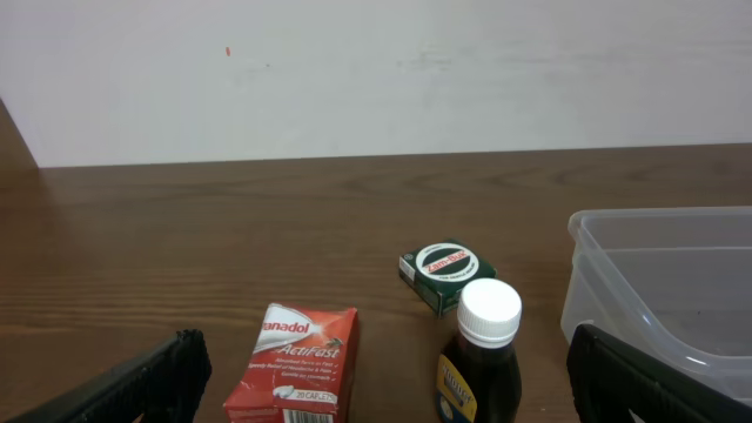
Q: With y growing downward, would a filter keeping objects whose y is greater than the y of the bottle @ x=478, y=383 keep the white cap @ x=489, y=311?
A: No.
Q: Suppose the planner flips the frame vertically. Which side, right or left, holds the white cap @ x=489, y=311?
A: Right.
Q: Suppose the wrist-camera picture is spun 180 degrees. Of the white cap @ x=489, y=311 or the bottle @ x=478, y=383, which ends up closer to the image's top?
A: The bottle.
